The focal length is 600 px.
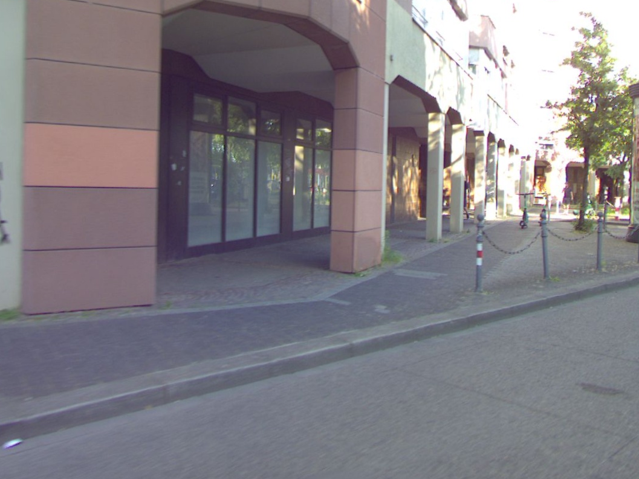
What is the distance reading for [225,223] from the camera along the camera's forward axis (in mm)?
11033

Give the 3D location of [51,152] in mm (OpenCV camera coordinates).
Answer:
(-2679, -829, 5748)

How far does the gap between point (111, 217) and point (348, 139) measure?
4.26 m

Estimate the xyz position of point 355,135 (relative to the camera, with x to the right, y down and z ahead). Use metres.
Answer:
(0.55, -1.54, 9.21)

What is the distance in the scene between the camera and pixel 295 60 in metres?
9.30

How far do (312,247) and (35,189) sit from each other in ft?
23.5

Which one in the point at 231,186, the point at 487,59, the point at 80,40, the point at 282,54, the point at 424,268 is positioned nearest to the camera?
the point at 80,40

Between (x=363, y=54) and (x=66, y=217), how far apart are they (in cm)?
522

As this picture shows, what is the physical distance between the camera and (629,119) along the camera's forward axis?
2015 centimetres

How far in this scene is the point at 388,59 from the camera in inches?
418

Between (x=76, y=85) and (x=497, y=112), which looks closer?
(x=76, y=85)

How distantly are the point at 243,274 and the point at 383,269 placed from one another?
2393 millimetres

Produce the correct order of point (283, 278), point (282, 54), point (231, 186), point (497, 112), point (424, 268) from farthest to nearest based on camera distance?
point (497, 112)
point (231, 186)
point (424, 268)
point (282, 54)
point (283, 278)

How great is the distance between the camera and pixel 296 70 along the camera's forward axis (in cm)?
973

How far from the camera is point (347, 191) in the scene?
9.34m

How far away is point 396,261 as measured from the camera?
10828 millimetres

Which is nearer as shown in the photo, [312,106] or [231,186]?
[231,186]

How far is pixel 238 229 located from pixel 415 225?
8913 millimetres

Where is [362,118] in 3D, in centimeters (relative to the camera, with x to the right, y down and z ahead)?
(66, -181, 925)

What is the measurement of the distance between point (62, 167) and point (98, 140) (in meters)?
0.44

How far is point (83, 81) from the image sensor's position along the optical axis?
5.83m

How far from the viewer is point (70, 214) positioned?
590cm

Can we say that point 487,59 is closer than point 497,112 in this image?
Yes
